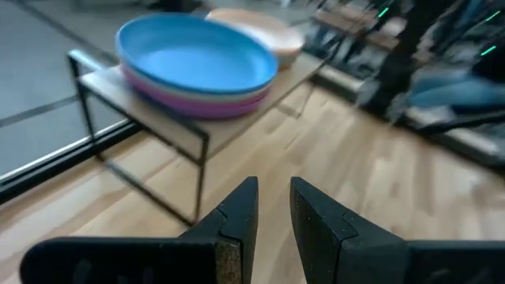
- What's the z-distance of the blue plate uppermost at (198, 55) from the camera?
- I'd say 36.3 cm.
- what's the in-plane offset to the blue plate uppermost at (198, 55) from the tool tip's line
- 9.1 cm left and 5.0 cm up, roughly.
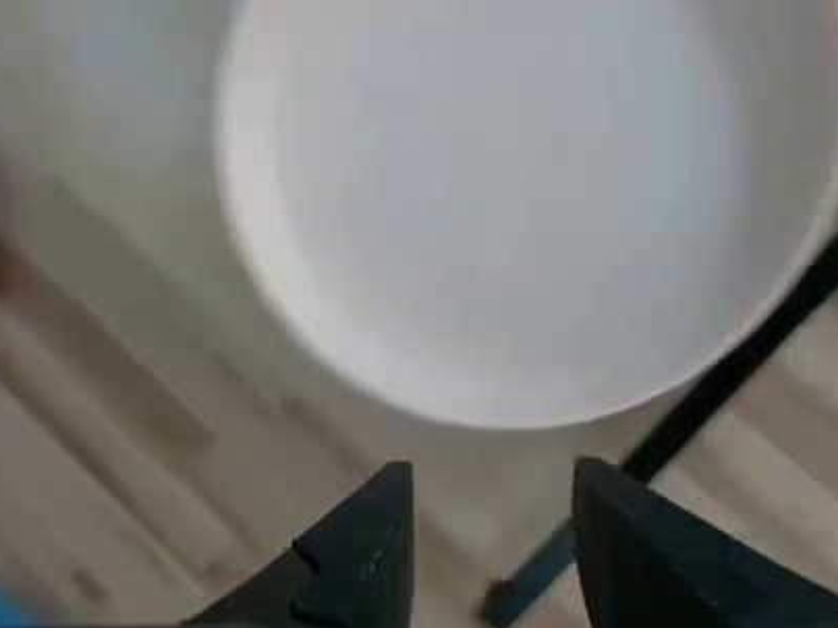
- What's the z-distance of the plate at (534, 197) from the camera?
- I'd say 22.3 cm.
- what's the in-plane offset to the plate at (534, 197) from the tool tip's line
- 2.3 cm right and 3.2 cm up, roughly.
